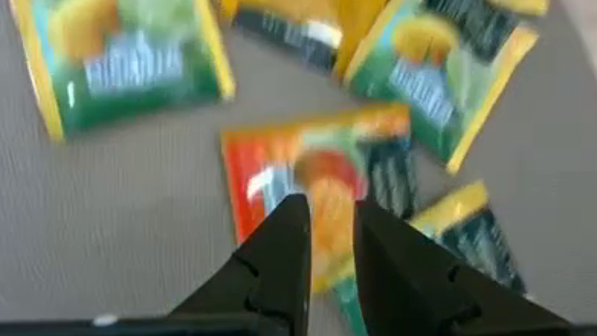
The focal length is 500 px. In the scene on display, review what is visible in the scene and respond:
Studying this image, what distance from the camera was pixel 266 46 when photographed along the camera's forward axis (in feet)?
0.613

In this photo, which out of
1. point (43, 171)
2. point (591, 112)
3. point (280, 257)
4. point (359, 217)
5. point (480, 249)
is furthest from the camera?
point (591, 112)

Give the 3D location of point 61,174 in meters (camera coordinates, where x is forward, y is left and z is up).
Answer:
(0.164, 0.079, -0.002)

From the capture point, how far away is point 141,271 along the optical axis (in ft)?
0.558

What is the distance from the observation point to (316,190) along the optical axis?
0.188m

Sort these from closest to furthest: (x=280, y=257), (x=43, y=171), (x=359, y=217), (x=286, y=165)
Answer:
(x=280, y=257)
(x=359, y=217)
(x=43, y=171)
(x=286, y=165)

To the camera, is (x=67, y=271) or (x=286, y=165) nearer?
(x=67, y=271)

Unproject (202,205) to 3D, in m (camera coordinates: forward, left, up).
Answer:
(0.177, 0.034, -0.013)

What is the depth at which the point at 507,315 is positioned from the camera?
2.43 inches

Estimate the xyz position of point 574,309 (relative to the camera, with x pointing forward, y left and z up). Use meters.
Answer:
(0.225, -0.123, -0.063)

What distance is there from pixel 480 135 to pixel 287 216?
0.471ft

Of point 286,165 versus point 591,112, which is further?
point 591,112

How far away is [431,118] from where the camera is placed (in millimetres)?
204

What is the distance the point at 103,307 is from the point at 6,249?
36 millimetres

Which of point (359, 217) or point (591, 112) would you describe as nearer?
point (359, 217)

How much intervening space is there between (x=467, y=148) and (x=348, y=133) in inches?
2.15

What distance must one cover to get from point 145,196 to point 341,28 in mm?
98

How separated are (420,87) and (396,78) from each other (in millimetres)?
11

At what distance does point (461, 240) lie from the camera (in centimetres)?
20.5

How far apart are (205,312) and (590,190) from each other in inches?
8.84

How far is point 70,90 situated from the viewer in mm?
165

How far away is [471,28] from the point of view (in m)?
0.211

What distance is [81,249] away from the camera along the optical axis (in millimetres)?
165
